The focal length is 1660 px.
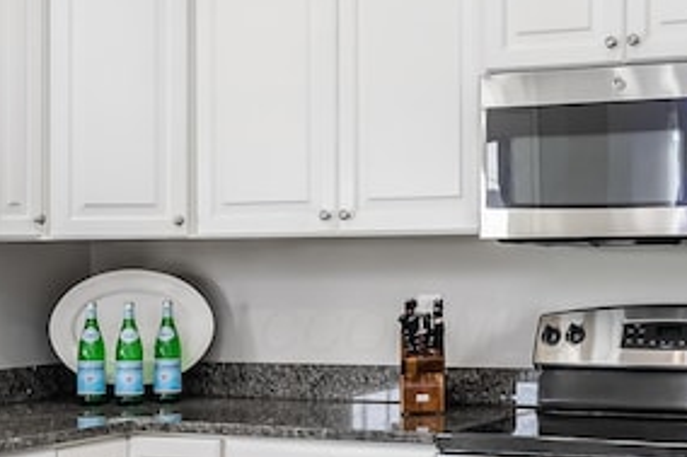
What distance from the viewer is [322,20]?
13.0ft

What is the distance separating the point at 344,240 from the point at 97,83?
752 mm

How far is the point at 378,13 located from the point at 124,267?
1197mm

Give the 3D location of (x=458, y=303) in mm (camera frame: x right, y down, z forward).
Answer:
(290, 189, 4183)

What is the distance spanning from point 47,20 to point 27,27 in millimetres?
72

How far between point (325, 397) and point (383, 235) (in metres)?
0.61

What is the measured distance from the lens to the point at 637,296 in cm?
396

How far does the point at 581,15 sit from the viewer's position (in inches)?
144

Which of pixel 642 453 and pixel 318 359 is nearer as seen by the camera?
pixel 642 453

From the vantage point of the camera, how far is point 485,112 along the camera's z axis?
3.70m

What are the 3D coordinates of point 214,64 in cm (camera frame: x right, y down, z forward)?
(-32, -40, 411)

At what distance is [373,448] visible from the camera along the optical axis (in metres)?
3.60

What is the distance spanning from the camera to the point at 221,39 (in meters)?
4.10

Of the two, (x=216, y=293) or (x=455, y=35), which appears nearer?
(x=455, y=35)

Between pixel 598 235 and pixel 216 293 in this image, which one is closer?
pixel 598 235

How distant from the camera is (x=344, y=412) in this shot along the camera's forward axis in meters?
3.99

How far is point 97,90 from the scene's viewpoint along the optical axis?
4.11 metres

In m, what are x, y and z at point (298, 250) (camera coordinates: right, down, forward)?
(-0.12, 0.06, 4.42)

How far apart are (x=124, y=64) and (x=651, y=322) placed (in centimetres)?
143

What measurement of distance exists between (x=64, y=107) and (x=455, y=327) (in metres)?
1.11

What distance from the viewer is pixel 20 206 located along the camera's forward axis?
401 cm
